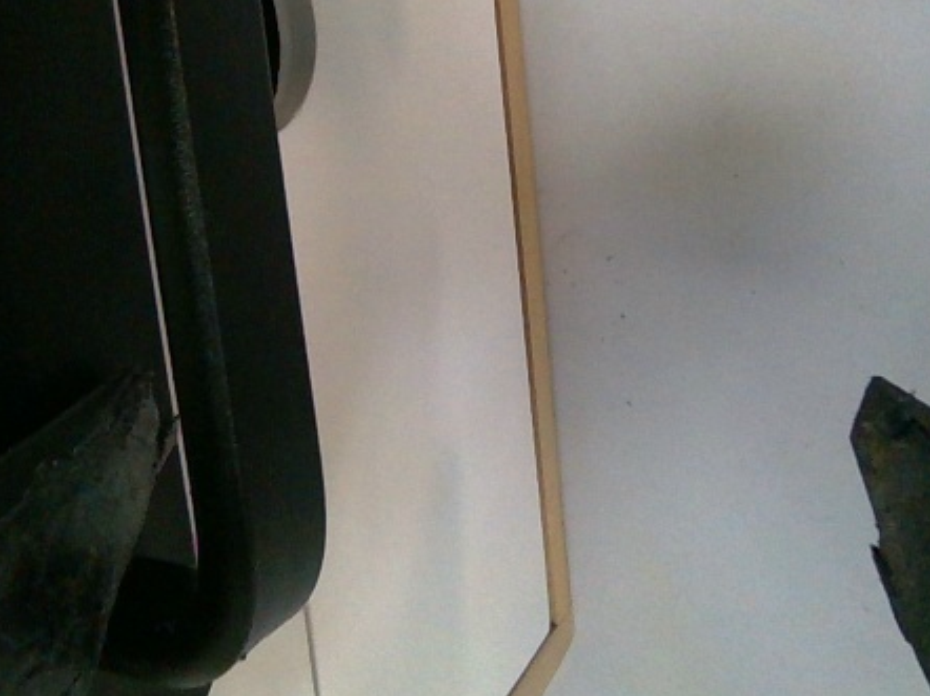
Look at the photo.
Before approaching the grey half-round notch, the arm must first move 3 cm left and 3 cm up.
